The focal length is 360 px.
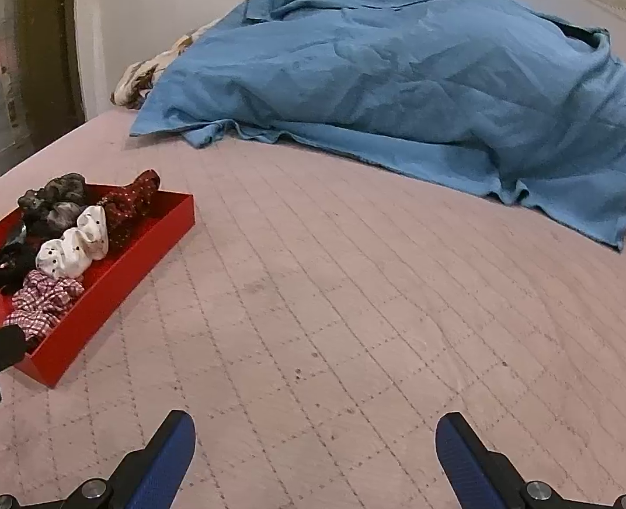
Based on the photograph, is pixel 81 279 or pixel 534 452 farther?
pixel 81 279

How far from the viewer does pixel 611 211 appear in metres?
0.470

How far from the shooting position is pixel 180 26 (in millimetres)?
905

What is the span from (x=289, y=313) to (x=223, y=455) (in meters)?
0.128

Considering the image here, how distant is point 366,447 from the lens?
0.188 meters

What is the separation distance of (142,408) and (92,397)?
0.133ft

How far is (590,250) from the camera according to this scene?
16.69 inches

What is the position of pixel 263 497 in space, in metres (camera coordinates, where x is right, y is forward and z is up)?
(-0.027, 0.157, -0.128)

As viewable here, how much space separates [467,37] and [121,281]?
2.020 feet

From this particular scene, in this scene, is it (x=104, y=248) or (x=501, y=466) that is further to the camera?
(x=104, y=248)

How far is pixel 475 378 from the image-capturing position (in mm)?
237

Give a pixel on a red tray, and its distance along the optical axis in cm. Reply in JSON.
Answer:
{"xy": [82, 321], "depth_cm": 22.4}

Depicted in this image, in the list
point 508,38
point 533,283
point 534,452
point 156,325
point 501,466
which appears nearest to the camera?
point 501,466

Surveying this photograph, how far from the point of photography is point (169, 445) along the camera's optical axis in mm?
83

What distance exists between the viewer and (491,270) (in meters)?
0.355

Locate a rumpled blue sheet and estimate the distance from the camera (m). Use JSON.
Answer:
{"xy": [409, 90], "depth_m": 0.536}

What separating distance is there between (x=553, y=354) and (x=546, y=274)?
0.134 m

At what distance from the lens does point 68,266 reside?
245 millimetres

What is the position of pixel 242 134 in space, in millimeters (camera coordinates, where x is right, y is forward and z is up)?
(-129, 634, 227)
